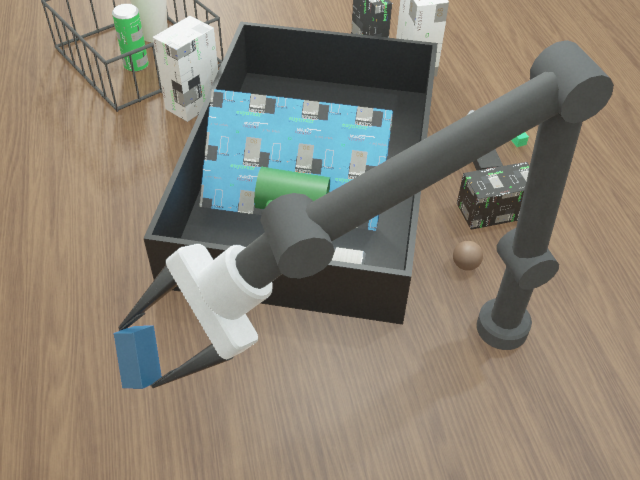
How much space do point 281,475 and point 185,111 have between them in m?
0.761

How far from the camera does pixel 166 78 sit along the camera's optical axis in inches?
55.28

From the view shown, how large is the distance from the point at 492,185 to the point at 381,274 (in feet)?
1.007

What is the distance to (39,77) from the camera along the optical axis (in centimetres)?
154.0

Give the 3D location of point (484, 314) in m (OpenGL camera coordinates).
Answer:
(0.250, -0.113, -1.105)

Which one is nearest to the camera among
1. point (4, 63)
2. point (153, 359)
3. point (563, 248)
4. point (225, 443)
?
point (153, 359)

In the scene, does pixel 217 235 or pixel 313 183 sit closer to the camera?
pixel 313 183

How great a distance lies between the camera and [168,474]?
96.6 cm

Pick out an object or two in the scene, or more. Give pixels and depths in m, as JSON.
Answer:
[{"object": "block", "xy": [137, 357], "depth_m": 0.850}, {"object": "box", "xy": [186, 66], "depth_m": 1.367}]

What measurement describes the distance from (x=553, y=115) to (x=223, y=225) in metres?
0.656

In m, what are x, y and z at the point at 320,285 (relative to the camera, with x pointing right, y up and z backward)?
(0.001, -0.068, -1.094)

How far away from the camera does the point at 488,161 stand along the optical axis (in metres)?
1.355

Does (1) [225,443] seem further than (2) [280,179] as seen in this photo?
No

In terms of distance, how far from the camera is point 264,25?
1468 mm

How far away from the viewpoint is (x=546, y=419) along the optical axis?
1028 mm

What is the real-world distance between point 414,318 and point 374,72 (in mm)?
593

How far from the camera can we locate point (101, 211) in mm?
1284

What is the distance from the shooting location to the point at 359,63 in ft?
4.894
